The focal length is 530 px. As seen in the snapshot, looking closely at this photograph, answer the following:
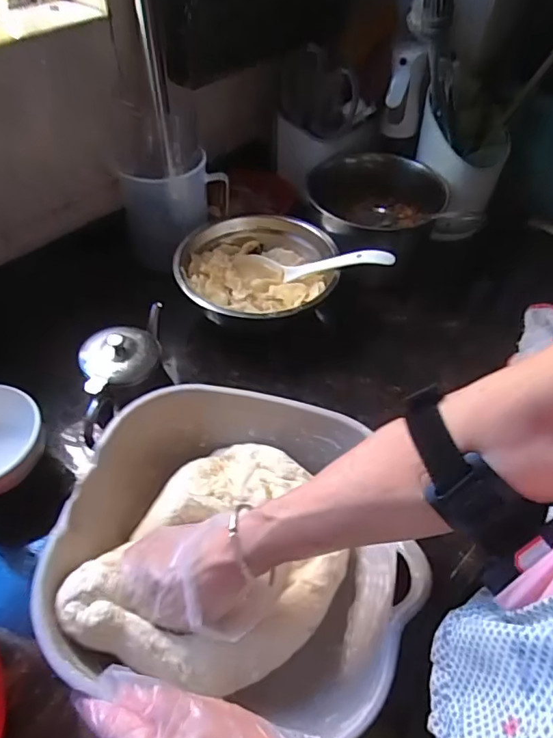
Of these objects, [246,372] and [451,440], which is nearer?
[451,440]

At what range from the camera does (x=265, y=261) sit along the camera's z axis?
69.1cm

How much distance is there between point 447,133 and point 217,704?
0.681 m

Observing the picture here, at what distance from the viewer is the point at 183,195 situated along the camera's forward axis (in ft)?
2.206

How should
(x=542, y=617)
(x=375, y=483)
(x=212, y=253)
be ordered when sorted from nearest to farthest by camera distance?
(x=542, y=617), (x=375, y=483), (x=212, y=253)

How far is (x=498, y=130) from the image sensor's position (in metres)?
0.726

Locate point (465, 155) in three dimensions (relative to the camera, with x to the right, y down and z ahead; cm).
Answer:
(23.9, -27.0, 69.7)

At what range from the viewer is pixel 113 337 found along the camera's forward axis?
1.551 feet

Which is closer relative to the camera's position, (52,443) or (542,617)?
(542,617)

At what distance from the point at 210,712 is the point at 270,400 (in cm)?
23.8

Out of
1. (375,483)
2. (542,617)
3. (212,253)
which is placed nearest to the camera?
(542,617)

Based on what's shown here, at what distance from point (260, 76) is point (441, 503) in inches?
24.87

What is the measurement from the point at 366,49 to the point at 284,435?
0.480m

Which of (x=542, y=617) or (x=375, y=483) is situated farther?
(x=375, y=483)

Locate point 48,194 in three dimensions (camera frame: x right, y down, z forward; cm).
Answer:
(-27.0, -20.6, 63.3)

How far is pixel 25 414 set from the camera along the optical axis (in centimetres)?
51.9

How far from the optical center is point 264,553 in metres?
0.312

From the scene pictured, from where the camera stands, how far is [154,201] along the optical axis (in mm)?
682

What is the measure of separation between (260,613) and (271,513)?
102 millimetres

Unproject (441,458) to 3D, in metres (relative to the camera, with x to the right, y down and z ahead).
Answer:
(0.084, 0.046, 0.270)

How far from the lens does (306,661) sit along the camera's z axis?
421 mm

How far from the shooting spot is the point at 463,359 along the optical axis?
2.035 feet

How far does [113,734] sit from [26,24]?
0.688 meters
